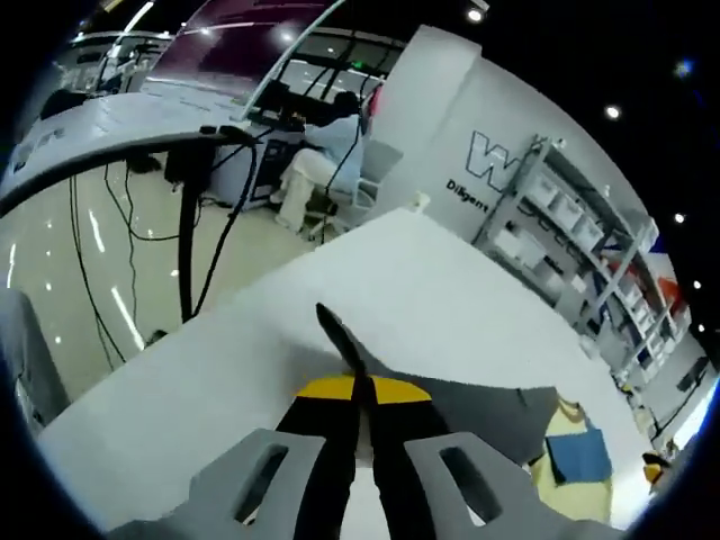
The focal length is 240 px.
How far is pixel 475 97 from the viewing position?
1866 millimetres

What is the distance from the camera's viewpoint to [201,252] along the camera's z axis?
1259 mm

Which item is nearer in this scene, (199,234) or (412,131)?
(199,234)

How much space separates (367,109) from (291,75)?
210.2 cm

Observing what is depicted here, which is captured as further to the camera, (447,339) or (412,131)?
(412,131)

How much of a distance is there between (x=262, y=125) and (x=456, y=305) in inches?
71.15

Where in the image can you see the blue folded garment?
(577,456)

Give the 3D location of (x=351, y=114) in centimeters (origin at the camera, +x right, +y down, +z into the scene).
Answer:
(-10.3, -120.6, 157.6)

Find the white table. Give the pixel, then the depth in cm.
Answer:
(450,270), 56.2 cm

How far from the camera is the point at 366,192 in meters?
1.915

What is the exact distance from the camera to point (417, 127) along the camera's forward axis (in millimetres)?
2052

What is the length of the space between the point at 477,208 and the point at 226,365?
2.647 meters

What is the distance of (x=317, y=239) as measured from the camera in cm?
208.1

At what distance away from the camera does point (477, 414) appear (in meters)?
0.217

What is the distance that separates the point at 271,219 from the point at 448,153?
189.7 cm

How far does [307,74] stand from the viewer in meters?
2.720

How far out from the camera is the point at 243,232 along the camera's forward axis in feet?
5.336

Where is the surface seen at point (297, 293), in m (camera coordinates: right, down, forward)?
(-0.075, 0.026, 0.259)
